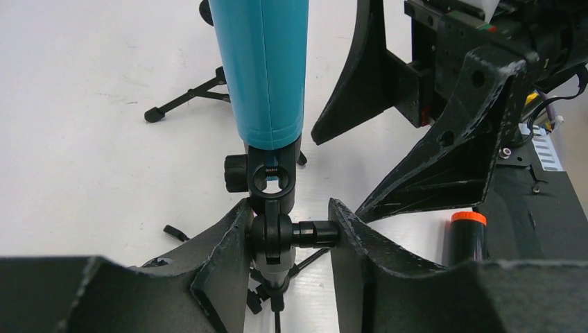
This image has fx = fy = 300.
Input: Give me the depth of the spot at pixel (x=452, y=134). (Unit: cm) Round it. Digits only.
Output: 16
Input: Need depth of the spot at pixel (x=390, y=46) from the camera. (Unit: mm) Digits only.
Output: 461
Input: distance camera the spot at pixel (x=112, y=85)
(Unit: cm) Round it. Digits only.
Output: 38
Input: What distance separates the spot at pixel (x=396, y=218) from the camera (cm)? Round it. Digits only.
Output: 33
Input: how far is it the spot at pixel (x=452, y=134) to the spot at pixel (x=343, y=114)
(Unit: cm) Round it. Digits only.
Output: 11
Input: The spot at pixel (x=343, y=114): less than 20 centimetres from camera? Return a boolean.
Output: false
